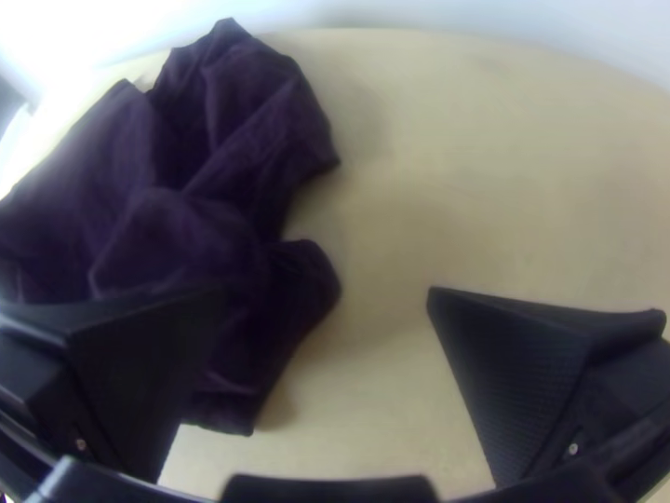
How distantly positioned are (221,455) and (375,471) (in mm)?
96

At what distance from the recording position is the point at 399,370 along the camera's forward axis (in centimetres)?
16.4

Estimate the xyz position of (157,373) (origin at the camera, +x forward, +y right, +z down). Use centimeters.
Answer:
(6.8, -4.4, 3.2)

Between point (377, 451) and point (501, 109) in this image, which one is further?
point (501, 109)

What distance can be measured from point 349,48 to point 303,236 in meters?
0.18

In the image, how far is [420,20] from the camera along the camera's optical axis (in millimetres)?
323

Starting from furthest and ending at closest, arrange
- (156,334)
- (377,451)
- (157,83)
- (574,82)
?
1. (157,83)
2. (574,82)
3. (377,451)
4. (156,334)

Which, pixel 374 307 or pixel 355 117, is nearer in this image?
pixel 374 307

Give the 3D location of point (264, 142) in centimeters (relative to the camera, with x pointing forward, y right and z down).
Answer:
(17.4, -4.1, -6.2)

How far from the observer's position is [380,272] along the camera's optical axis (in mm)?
183

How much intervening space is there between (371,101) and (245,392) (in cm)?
21.5

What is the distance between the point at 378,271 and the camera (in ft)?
0.60

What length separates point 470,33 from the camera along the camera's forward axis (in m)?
0.32

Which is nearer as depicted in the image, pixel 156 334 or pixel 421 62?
pixel 156 334

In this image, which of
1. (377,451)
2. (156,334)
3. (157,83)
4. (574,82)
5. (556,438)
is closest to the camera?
(556,438)

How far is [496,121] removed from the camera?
0.638 ft

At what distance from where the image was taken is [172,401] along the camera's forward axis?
0.247 ft

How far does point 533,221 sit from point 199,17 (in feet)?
1.77

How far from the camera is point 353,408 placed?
163 mm

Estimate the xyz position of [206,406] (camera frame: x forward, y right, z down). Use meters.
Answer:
(0.158, -0.073, 0.091)

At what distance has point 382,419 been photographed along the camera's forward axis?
157 mm

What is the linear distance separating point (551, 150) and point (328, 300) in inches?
7.18

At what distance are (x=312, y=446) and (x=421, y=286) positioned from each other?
11.2cm
